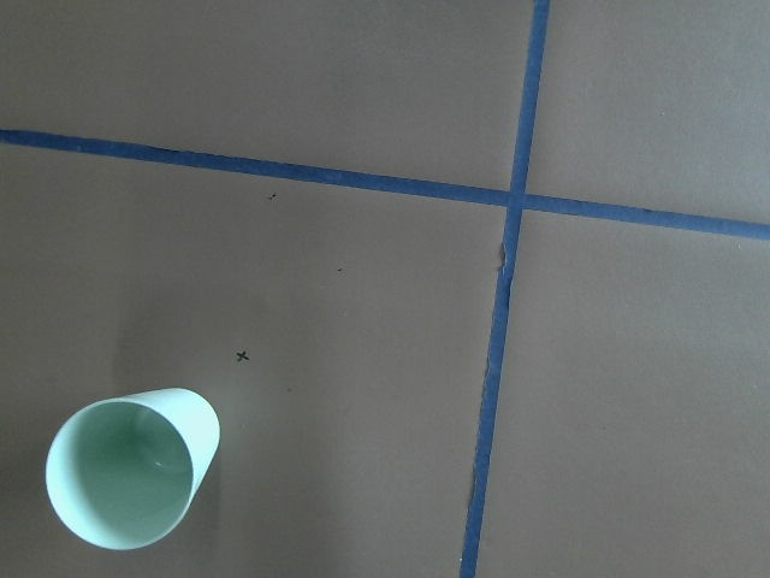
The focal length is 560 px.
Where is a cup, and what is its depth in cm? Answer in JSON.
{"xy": [129, 458], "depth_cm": 34.8}
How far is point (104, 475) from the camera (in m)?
0.322
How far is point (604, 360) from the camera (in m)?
0.370
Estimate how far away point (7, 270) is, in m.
0.360
